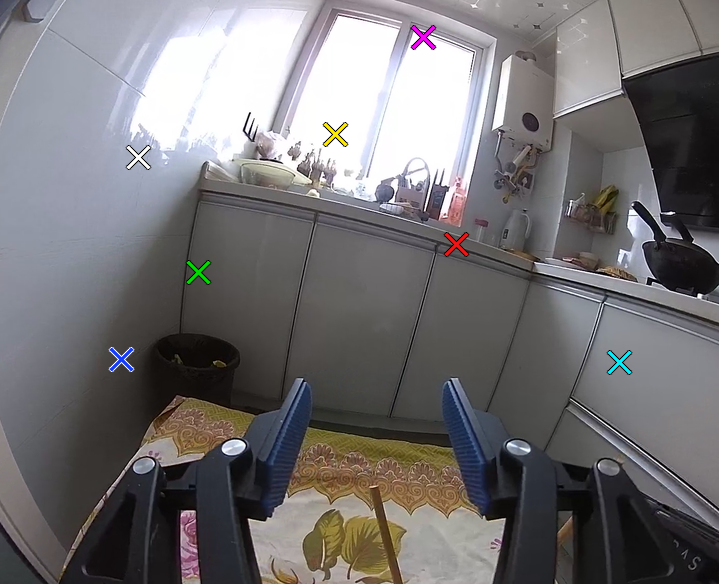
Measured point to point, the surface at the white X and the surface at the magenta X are one hundred ninety centimetres apart.
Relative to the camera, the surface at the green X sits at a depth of ninety-six centimetres.
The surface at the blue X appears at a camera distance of sixty centimetres.
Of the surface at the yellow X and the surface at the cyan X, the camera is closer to the surface at the cyan X.
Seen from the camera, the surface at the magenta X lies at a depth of one hundred fifty-three centimetres.
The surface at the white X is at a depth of fifty-two centimetres.
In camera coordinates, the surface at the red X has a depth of one hundred four centimetres.
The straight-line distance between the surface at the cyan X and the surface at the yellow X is one hundred sixty-four centimetres.
